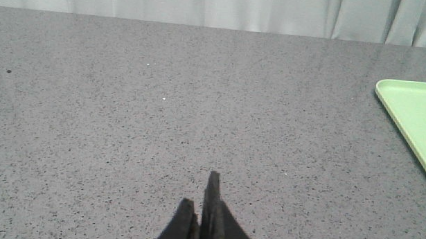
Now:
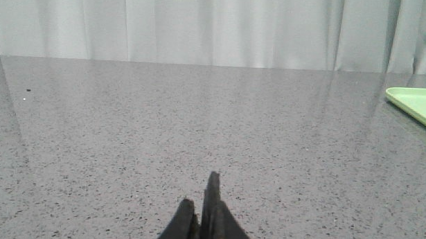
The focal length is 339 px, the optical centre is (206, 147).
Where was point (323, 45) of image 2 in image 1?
[323, 11]
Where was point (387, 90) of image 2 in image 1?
[377, 83]
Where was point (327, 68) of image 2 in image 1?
[324, 36]
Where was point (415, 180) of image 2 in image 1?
[376, 219]
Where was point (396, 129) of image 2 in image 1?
[374, 141]
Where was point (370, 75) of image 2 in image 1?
[367, 48]
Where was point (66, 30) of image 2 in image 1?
out of view
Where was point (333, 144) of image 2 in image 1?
[310, 164]
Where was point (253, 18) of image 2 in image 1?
out of view
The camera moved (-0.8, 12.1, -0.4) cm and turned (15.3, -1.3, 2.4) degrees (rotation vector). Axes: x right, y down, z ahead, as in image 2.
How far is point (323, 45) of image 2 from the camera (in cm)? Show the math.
Match in image 1: (323, 11)
Lens distortion: small
Without the rotation = (323, 11) rotated by (-15.3, 1.3, -2.4) degrees = (320, 103)
Parallax in y = 103 - 45 = 58 px
Pixels from centre = 103 - 147 = -44 px
Depth = (focal length * move down - pixels from centre * move ahead) / parallax = (339 * 12.1 - (-44) * (-0.4)) / 58 = (4101.9 - 17.6) / 58 = 4084.3 / 58 = 70.4 cm
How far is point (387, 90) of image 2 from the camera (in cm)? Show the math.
Match in image 1: (377, 83)
Lens distortion: small
Without the rotation = (377, 83) rotated by (-15.3, 1.3, -2.4) degrees = (383, 167)
Parallax in y = 167 - 90 = 77 px
Pixels from centre = 167 - 147 = 20 px
Depth = (focal length * move down - pixels from centre * move ahead) / parallax = (339 * 12.1 - 20 * (-0.4)) / 77 = (4101.9 - (-8)) / 77 = 4109.9 / 77 = 53.4 cm
